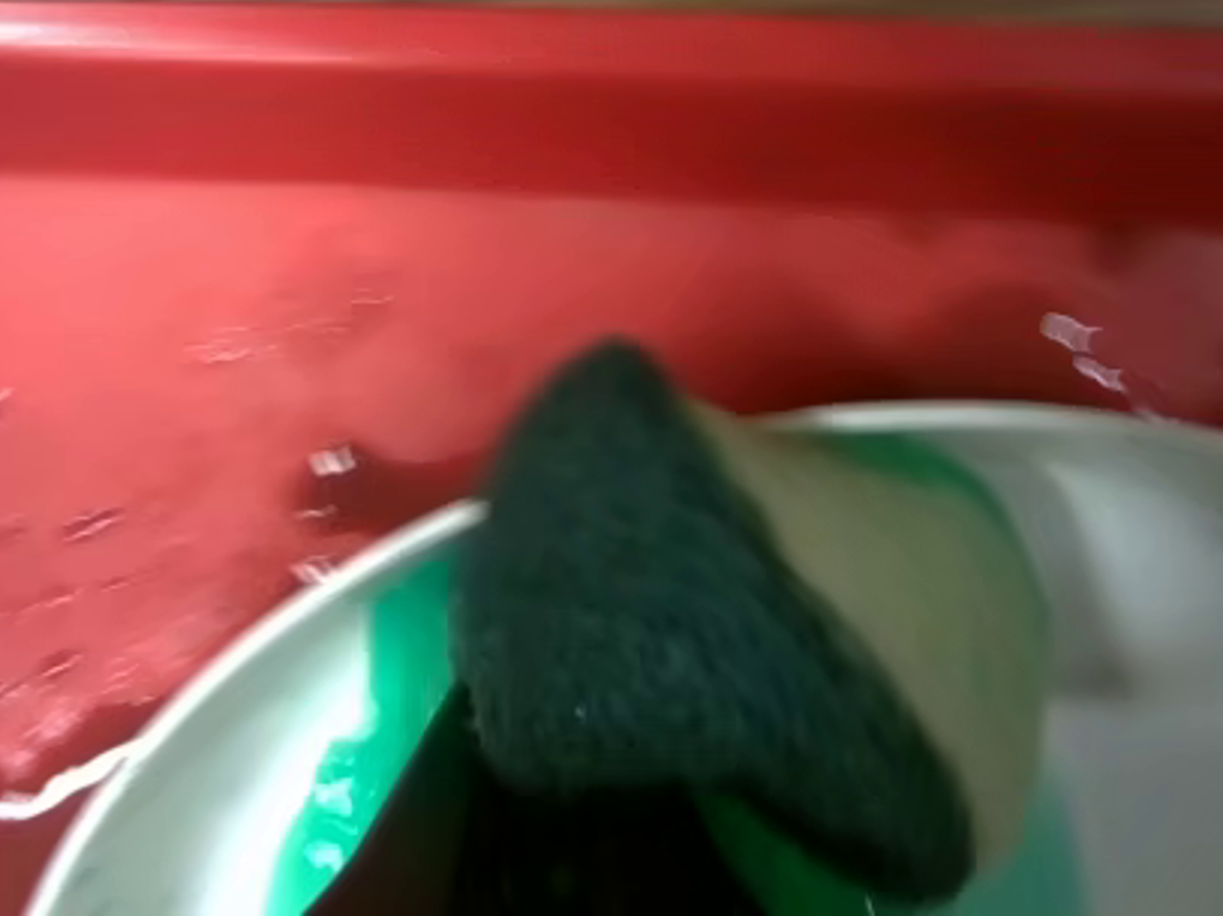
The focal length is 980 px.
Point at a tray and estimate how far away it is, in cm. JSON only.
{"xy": [94, 286], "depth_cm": 10.0}
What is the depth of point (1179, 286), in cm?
9.0
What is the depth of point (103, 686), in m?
0.110
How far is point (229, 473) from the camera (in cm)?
10.3
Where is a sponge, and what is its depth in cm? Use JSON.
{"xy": [746, 611], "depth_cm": 8.2}
